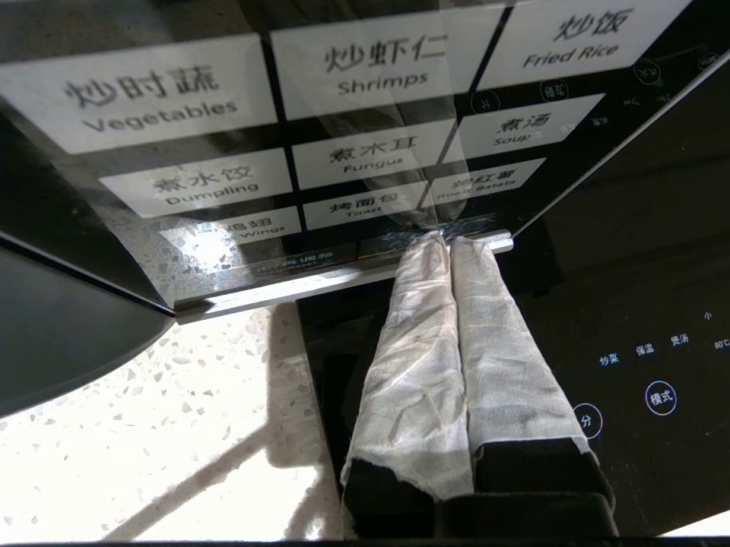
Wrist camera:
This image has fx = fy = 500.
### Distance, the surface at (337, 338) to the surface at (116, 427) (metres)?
0.079 meters

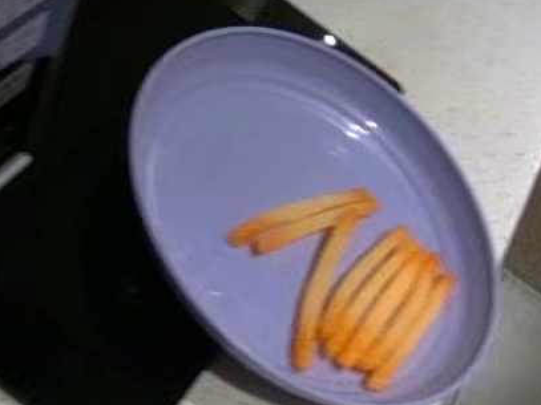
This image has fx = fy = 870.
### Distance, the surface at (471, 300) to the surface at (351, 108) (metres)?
0.119 meters

